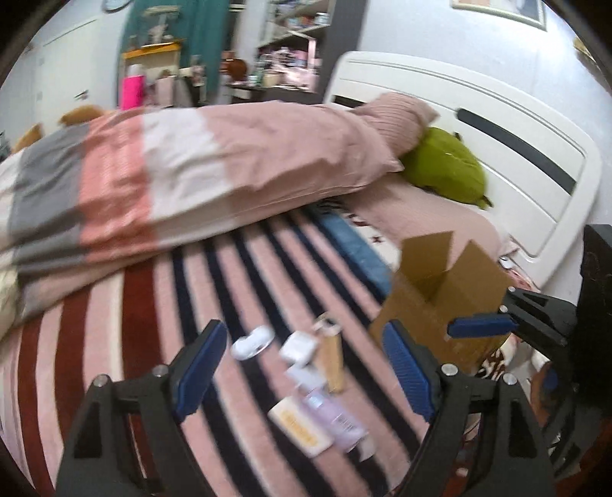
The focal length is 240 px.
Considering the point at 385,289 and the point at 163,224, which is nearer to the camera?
the point at 163,224

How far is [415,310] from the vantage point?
0.235 m

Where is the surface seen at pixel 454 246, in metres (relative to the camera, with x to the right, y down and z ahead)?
(0.339, -0.029, 0.456)

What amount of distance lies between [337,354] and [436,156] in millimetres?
642

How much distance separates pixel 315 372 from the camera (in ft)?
0.981

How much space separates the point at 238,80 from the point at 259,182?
1985 mm

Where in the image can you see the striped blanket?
(153, 306)

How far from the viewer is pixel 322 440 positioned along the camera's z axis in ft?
0.688

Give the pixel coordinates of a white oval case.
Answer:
(253, 343)

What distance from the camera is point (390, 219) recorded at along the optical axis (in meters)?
0.564

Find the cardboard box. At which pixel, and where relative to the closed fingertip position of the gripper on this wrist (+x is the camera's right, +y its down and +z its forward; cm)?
(440, 302), offset (24.5, 4.4, 23.8)

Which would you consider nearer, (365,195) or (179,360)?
(179,360)

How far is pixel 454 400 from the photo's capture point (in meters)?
0.054

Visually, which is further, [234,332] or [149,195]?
[149,195]

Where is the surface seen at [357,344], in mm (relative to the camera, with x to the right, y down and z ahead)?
(83, 135, 347)

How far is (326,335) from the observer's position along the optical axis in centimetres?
34.4

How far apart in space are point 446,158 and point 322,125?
40.0 centimetres

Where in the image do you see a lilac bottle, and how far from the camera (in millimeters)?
(333, 417), 225 millimeters

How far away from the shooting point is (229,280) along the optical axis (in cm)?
40.5

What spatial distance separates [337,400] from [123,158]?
0.578m

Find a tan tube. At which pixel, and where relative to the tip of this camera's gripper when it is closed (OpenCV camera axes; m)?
(332, 358), offset (0.039, 0.106, 0.180)

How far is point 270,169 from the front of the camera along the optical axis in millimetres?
462
